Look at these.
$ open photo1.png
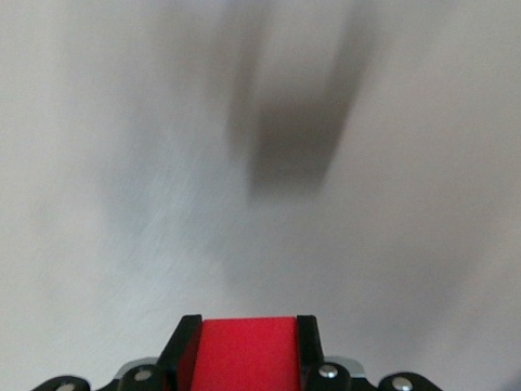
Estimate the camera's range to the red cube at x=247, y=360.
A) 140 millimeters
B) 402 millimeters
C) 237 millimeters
A) 140 millimeters
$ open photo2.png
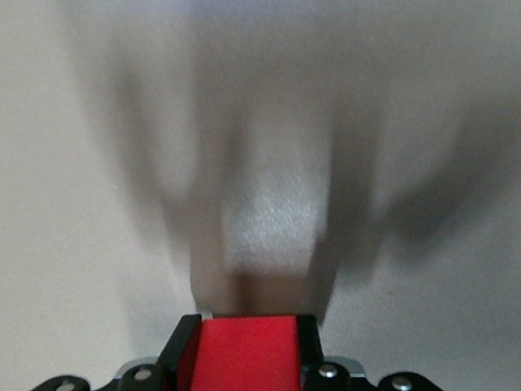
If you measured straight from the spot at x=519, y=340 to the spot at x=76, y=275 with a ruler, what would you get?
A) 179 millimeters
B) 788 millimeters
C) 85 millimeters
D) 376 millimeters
A) 179 millimeters
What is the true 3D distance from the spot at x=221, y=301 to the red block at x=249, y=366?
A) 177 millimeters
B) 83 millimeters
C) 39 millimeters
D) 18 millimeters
C) 39 millimeters
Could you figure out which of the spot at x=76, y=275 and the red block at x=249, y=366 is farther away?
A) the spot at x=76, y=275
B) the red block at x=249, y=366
A) the spot at x=76, y=275
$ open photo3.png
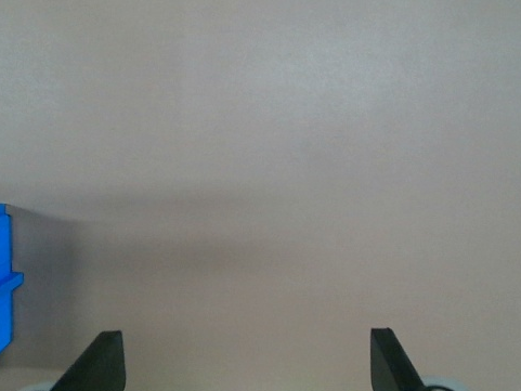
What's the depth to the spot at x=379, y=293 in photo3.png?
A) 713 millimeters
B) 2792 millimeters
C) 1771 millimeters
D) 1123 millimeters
A) 713 millimeters
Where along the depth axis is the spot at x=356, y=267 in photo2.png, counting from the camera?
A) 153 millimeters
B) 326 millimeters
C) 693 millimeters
A) 153 millimeters
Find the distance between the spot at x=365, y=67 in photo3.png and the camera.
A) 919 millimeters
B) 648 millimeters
B) 648 millimeters
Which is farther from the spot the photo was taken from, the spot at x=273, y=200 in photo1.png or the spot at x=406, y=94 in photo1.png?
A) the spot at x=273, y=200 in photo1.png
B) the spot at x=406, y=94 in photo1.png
A) the spot at x=273, y=200 in photo1.png
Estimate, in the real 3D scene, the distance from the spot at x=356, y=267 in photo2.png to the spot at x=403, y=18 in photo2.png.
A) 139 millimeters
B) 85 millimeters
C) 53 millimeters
B) 85 millimeters
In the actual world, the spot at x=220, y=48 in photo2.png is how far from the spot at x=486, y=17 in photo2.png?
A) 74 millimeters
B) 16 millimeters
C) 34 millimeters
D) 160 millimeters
A) 74 millimeters
